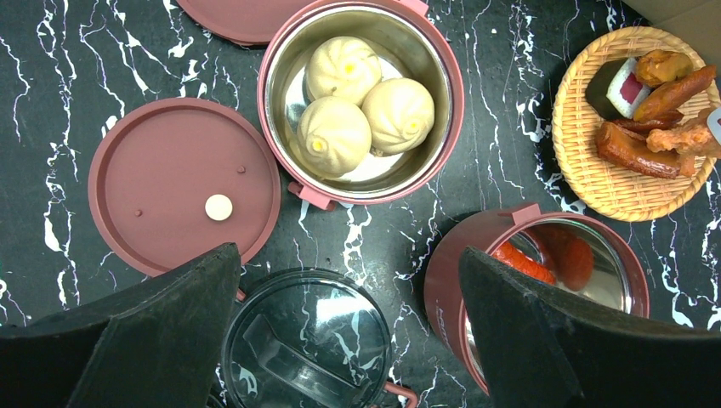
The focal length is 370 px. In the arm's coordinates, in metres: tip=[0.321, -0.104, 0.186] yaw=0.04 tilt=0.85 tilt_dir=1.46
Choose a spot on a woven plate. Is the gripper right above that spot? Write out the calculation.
Woven plate: pixel (629, 195)
Spot straight below the gripper: (317, 221)
Error right in the picture ~ 0.295 m
Error up in the picture ~ 0.023 m
Picture right, in the arm's axes = (cos(yaw), sin(yaw)) = (cos(0.04), sin(0.04)) = (0.999, 0.040)
Picture up, in the arm's axes = (-sin(yaw), cos(yaw)) = (-0.040, 0.999)
Move = error right * picture right + error up * picture up = 0.295 * (0.999, 0.040) + 0.023 * (-0.040, 0.999) = (0.294, 0.035) m
Target = tip + move = (0.321, -0.104) + (0.294, 0.035) = (0.615, -0.069) m
Distance to move = sqrt(0.294**2 + 0.035**2) = 0.296 m
Lined up (within 0.02 m)? 0.296 >= 0.02, so no
